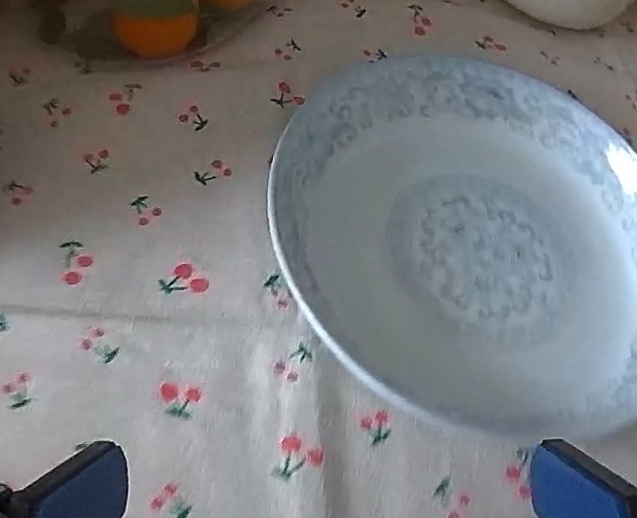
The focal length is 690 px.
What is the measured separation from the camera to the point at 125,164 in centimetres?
26.5

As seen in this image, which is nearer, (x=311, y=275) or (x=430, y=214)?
(x=311, y=275)

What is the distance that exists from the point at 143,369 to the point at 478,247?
138mm

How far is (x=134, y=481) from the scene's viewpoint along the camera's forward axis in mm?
205

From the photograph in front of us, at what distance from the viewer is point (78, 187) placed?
256mm

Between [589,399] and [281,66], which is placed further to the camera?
[281,66]

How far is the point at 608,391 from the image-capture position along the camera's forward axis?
240mm

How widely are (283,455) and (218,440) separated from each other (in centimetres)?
2.2

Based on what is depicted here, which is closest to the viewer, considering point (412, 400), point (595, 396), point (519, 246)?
point (412, 400)

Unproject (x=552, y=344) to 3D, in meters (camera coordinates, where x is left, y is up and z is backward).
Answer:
(-0.090, -0.033, -0.253)

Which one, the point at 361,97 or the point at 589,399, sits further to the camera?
the point at 361,97

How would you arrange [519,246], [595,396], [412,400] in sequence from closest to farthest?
[412,400]
[595,396]
[519,246]

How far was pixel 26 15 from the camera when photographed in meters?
0.289

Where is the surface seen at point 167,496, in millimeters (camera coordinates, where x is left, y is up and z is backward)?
(48, -75, -204)

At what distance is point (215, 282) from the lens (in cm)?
24.6

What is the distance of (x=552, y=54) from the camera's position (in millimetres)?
359

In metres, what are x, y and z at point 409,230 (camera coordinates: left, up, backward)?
(-0.036, 0.011, -0.270)

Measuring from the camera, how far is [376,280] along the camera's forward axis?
255 mm

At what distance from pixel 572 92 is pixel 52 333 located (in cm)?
28.4

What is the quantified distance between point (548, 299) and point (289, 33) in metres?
0.173

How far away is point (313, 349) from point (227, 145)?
0.309ft

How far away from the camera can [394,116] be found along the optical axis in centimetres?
29.5
